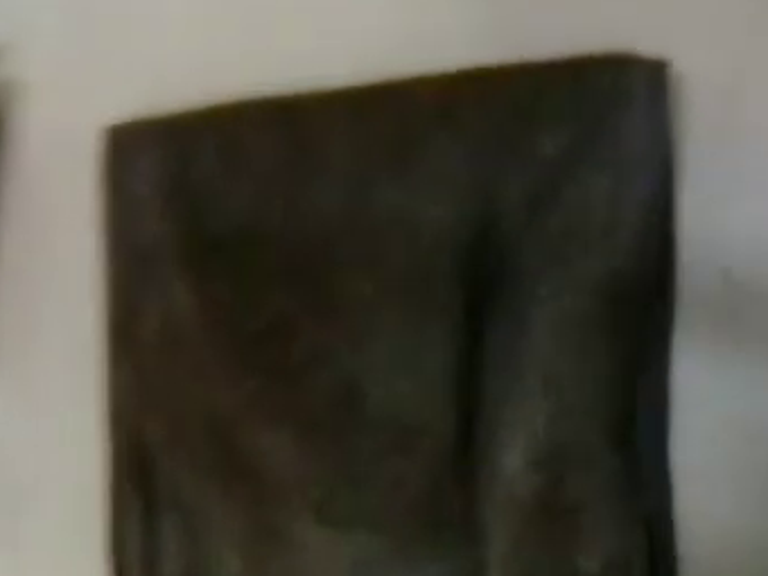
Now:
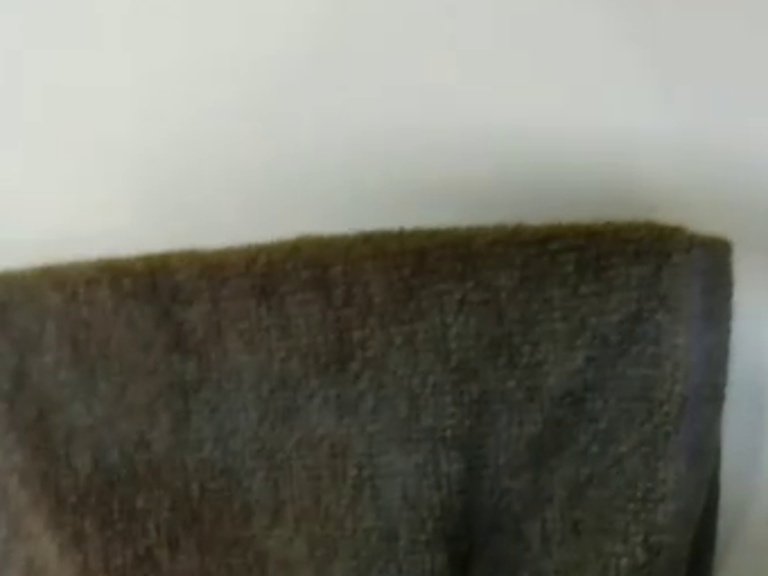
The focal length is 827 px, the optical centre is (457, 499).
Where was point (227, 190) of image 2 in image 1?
[337, 53]
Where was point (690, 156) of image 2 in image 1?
[654, 18]
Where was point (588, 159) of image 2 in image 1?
[582, 23]
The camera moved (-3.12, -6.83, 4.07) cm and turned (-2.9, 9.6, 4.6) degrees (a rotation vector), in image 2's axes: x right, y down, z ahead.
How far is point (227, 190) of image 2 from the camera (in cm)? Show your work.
In image 1: (337, 53)
Lens distortion: too large to triangulate
Depth by eye ≈ 14.3 cm
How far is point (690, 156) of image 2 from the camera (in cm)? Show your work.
In image 1: (654, 18)
Lens distortion: too large to triangulate
Depth by eye ≈ 13.1 cm
